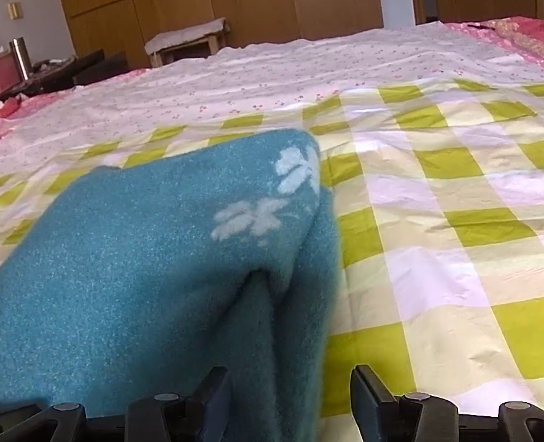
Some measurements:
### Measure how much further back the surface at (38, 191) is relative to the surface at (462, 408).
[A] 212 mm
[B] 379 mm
[B] 379 mm

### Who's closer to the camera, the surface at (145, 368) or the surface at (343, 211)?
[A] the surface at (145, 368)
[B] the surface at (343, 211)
[A] the surface at (145, 368)

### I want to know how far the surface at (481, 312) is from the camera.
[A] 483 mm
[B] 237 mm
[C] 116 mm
[B] 237 mm

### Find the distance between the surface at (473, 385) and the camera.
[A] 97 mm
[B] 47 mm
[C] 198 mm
[C] 198 mm

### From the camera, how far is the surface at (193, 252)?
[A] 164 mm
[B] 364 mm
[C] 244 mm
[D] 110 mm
[C] 244 mm

